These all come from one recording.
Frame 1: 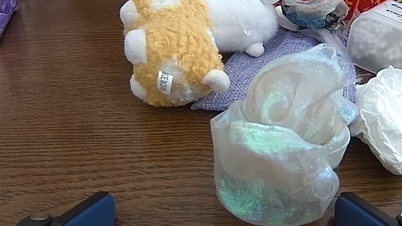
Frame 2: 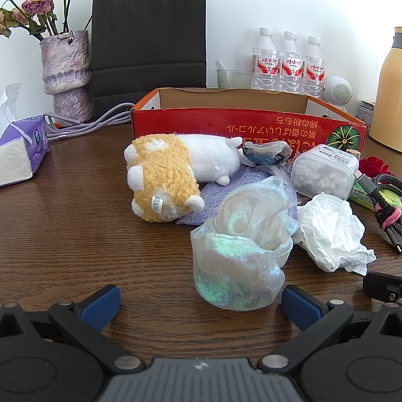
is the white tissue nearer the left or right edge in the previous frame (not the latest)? right
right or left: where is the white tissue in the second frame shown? right
